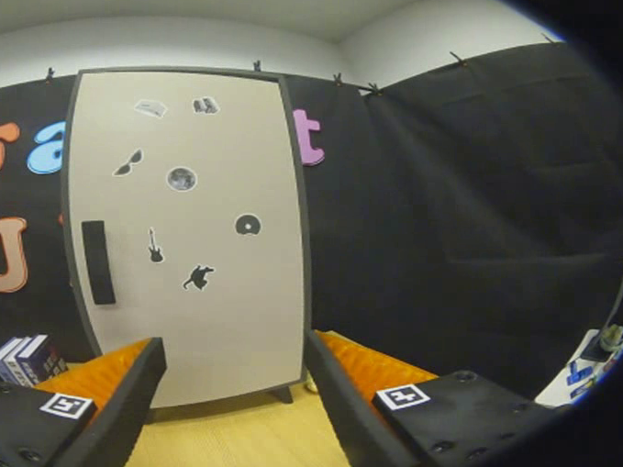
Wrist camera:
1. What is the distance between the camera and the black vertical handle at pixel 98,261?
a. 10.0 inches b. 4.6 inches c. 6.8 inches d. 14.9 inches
a
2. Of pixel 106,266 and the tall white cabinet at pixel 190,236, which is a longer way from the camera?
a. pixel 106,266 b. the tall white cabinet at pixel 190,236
b
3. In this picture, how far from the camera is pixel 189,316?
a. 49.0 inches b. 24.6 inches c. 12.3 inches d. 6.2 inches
c
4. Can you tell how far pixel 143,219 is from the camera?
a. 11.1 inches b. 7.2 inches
a
